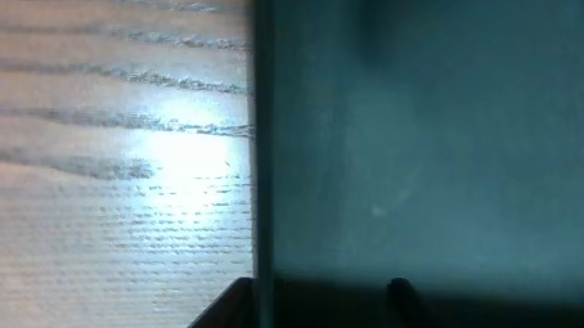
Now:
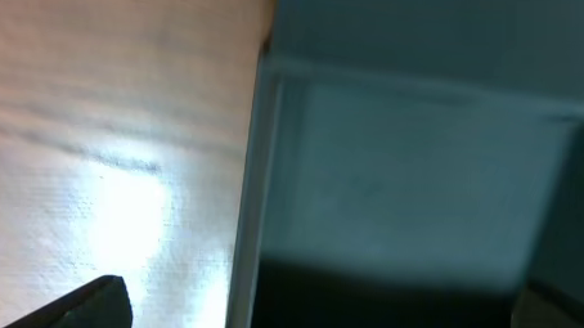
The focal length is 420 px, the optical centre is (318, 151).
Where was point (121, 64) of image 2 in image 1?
[45, 5]
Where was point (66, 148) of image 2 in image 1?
[0, 154]
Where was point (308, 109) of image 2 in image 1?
[381, 49]
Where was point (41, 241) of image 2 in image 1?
[8, 282]
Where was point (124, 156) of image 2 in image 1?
[90, 157]
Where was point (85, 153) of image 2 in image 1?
[31, 159]
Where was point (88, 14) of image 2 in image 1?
out of view
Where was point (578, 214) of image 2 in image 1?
out of view
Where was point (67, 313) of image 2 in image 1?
on the gripper
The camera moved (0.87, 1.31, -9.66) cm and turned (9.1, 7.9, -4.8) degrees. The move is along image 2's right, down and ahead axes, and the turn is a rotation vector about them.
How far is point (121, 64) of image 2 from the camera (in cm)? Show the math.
Match in image 1: (45, 5)
Lens distortion: small
Without the rotation = (45, 5) rotated by (-9.1, -7.9, 4.8) degrees = (-18, 40)
Parallax in x = -18 − 121 = -139 px
Pixels from centre = -18 − 318 = -336 px
Depth = (focal length × move right − pixels from centre × move ahead) / parallax = (420 × 0.87 − (-336) × (-9.66)) / (-139) = (365.4 − 3245.76) / (-139) = -2880.36 / (-139) = 20.7 cm
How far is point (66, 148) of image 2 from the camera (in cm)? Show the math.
Match in image 1: (0, 154)
Lens distortion: small
Without the rotation = (0, 154) rotated by (-9.1, -7.9, 4.8) degrees = (-108, 193)
Parallax in x = -108 − 66 = -174 px
Pixels from centre = -108 − 318 = -426 px
Depth = (focal length × move right − pixels from centre × move ahead) / parallax = (420 × 0.87 − (-426) × (-9.66)) / (-174) = (365.4 − 4115.16) / (-174) = -3749.76 / (-174) = 21.6 cm
